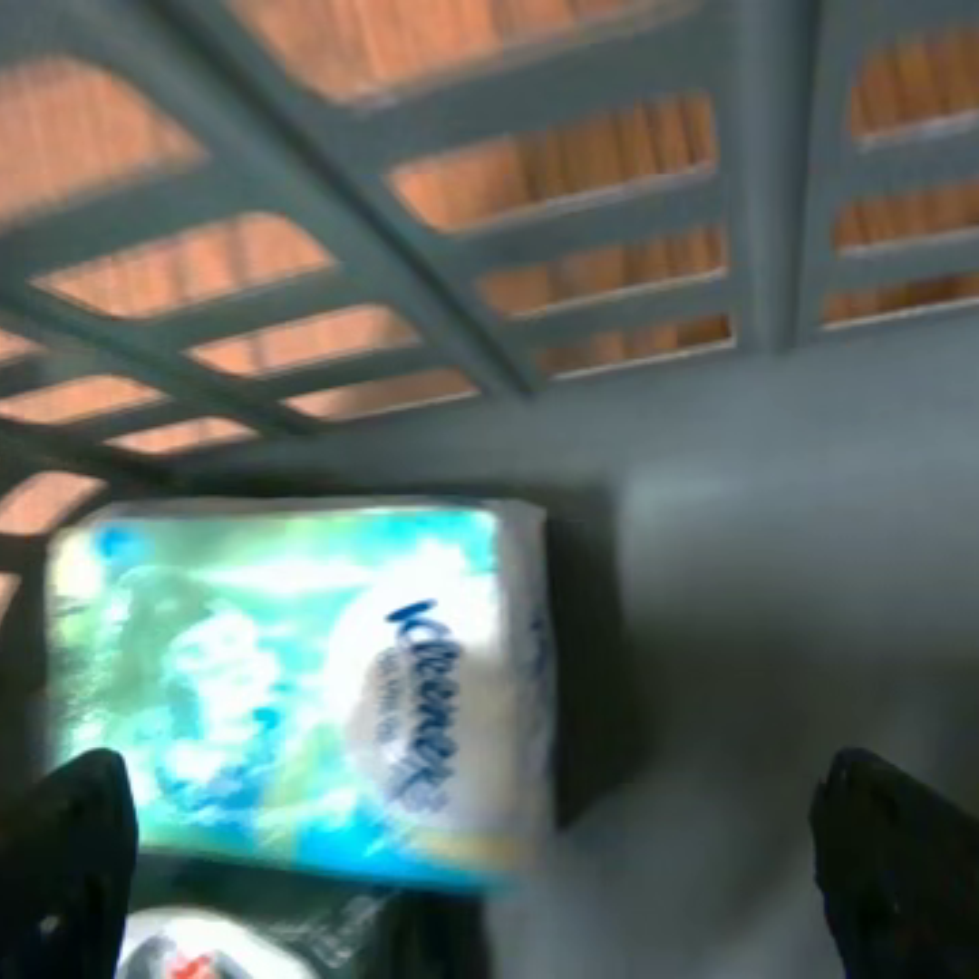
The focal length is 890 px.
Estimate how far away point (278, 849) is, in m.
0.128
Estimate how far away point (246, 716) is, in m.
0.128
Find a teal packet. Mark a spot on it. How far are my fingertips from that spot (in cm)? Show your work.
Where the fingertips would meet: pixel (455, 804), depth ≈ 9.5 cm
Teal packet: pixel (300, 651), depth ≈ 12.5 cm
Ahead = object depth − fingertip depth = 12.5 − 9.5 = 3.0 cm
Right of the fingertips ≈ -2.2 cm
Down from the fingertips ≈ -1.1 cm
Total distance = √(ahead² + right² + down²) = √(3.0² + (-2.2)² + (-1.1)²) = 3.9 cm
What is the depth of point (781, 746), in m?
0.131
